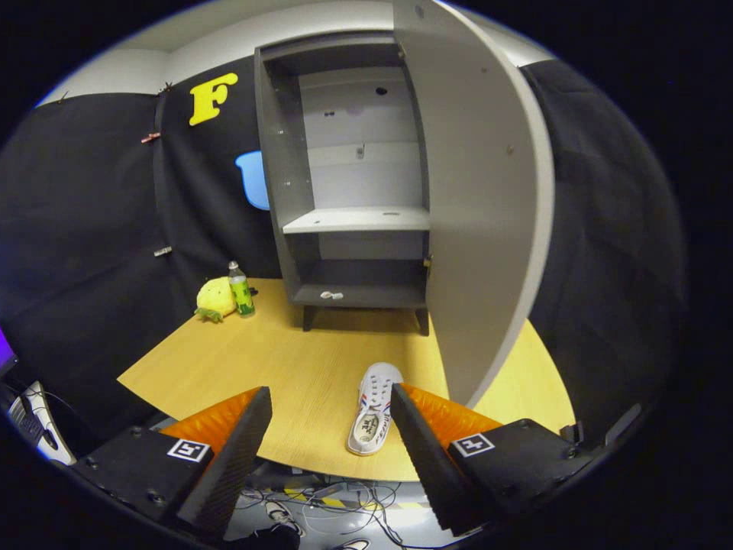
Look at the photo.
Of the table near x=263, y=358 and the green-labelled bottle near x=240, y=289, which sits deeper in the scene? green-labelled bottle
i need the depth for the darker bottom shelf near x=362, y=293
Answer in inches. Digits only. 24.7
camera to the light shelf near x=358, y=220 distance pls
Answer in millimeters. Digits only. 562
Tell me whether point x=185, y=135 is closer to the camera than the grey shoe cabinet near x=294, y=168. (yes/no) no
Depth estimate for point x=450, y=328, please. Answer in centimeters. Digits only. 37.2
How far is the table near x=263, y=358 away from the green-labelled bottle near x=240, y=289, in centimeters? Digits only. 27.3
